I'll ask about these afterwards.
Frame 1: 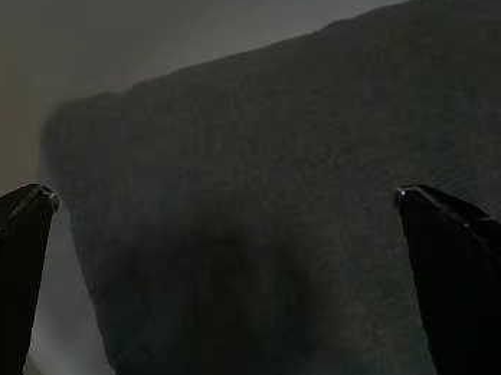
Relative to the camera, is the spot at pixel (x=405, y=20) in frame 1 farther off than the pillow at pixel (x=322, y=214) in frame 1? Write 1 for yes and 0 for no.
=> 1
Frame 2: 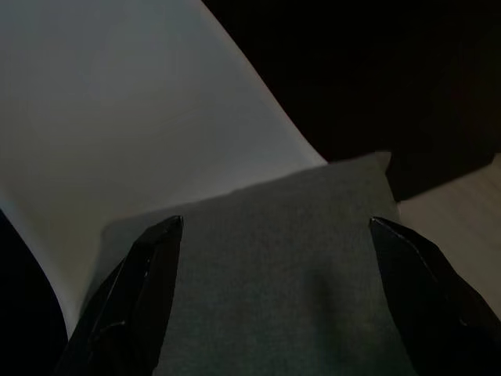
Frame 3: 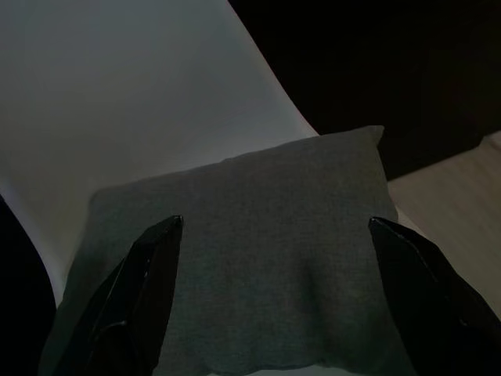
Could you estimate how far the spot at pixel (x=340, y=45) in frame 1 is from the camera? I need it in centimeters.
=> Depth: 35.4 centimeters.
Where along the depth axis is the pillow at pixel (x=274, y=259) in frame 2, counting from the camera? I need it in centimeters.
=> Roughly 28.7 centimeters.
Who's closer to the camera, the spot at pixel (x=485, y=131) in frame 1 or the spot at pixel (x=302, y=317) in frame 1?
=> The spot at pixel (x=302, y=317) in frame 1 is closest.
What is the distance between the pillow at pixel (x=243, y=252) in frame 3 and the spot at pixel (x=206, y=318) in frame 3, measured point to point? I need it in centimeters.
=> 6.3 centimeters
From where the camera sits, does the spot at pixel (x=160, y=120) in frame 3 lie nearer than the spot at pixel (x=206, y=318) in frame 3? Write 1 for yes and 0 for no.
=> 0
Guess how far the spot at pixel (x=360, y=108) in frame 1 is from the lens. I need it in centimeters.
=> Roughly 32.9 centimeters from the viewpoint.
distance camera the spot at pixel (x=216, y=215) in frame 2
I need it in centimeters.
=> I'd say 34.4 centimeters.
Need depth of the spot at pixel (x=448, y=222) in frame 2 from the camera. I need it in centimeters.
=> Roughly 81.9 centimeters.
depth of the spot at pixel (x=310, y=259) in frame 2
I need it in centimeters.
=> The depth is 27.7 centimeters.
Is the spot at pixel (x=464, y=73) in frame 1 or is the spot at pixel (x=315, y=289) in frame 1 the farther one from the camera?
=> Farther: the spot at pixel (x=464, y=73) in frame 1
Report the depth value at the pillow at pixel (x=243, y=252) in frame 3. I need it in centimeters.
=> About 28.4 centimeters.
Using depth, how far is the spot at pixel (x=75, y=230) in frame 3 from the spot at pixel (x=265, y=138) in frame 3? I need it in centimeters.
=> approx 28.4 centimeters
